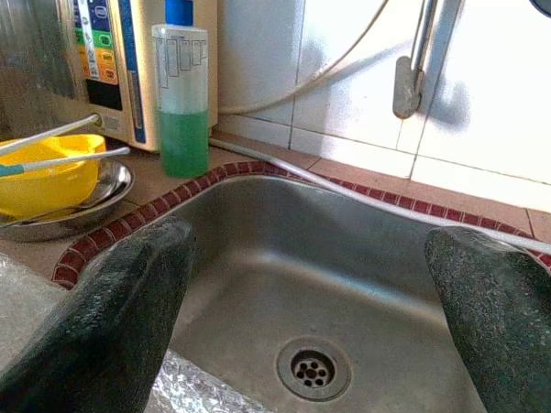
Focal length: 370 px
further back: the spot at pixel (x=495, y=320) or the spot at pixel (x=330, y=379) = spot at pixel (x=330, y=379)
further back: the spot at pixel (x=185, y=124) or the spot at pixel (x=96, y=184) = spot at pixel (x=185, y=124)
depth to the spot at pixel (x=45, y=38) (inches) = 17
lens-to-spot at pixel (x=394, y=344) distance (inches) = 18
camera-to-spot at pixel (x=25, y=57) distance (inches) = 17
